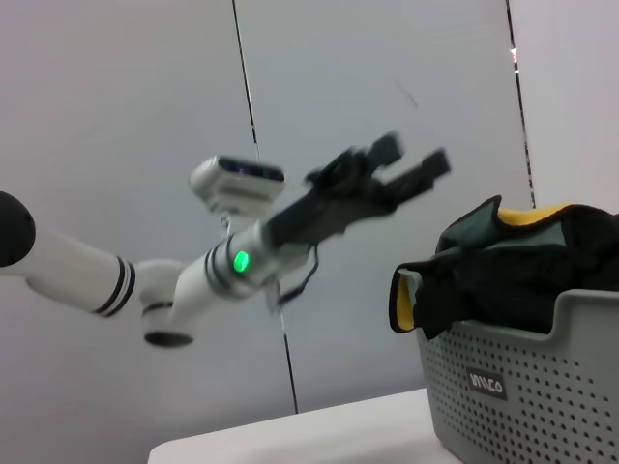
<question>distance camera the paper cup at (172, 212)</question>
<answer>I can't answer that: there isn't a paper cup in the photo.</answer>
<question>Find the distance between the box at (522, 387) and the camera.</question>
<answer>About 46cm</answer>
